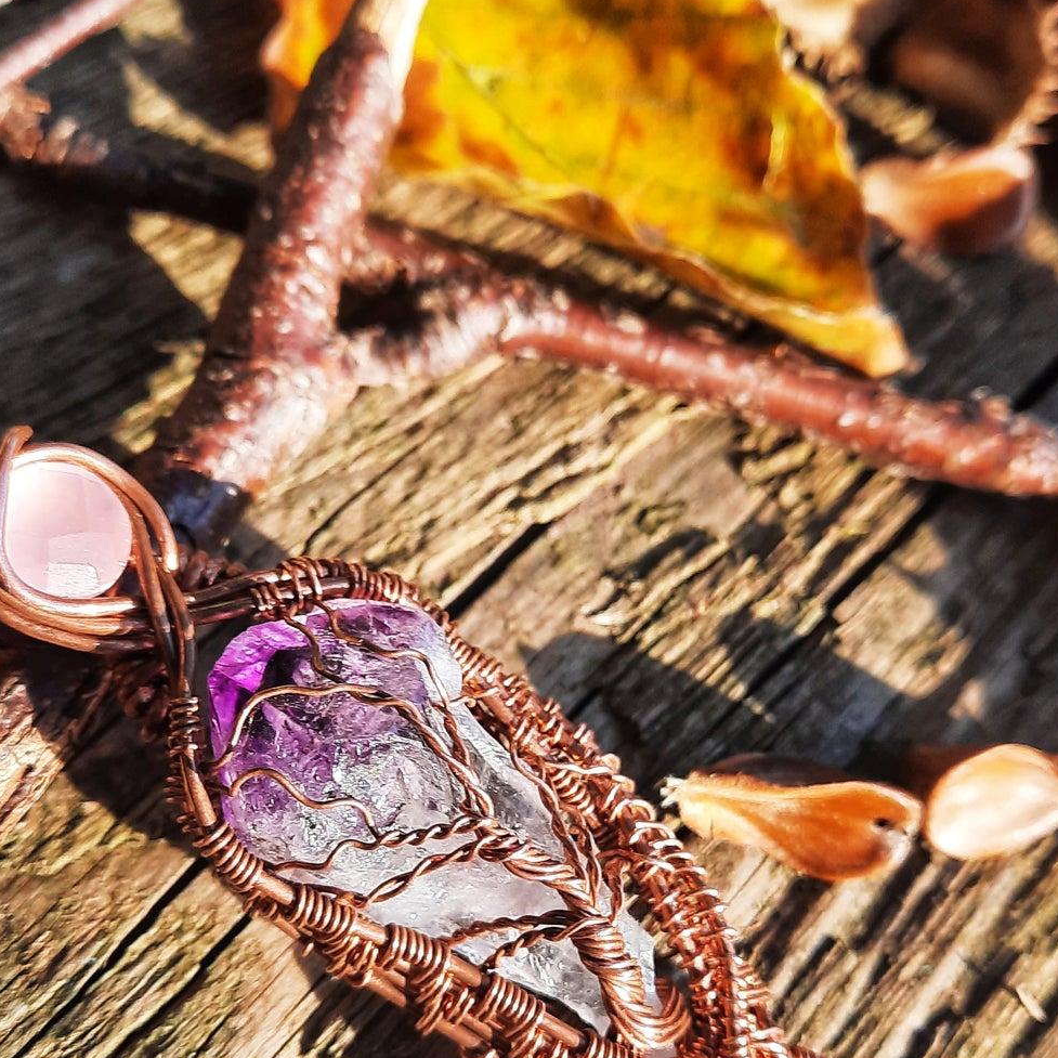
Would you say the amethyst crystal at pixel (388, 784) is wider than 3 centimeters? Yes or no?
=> no
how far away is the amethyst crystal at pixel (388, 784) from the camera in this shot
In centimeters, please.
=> 9.2 centimeters
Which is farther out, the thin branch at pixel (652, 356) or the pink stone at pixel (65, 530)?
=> the thin branch
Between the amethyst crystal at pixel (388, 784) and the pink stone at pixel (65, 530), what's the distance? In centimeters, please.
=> 2.1 centimeters
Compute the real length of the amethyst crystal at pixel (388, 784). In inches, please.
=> 1.1 inches
